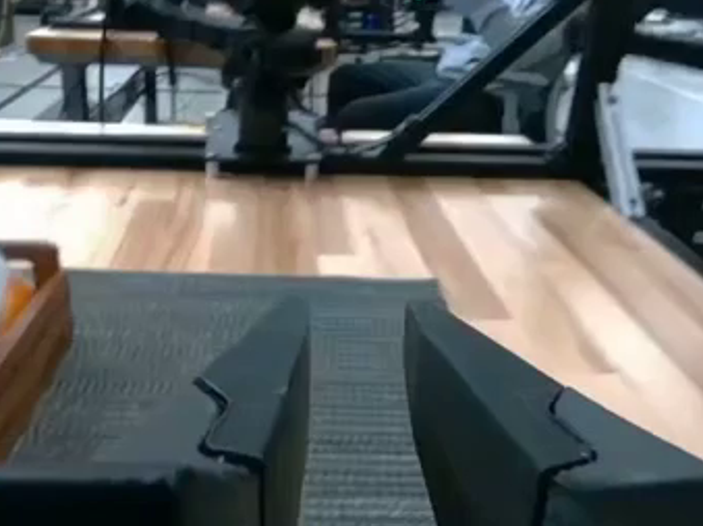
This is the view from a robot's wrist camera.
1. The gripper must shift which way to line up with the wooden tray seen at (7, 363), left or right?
left
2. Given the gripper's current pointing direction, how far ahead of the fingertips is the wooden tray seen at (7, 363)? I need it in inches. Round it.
7
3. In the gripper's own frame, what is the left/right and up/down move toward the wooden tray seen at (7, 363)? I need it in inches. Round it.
6 to the left; 5 down
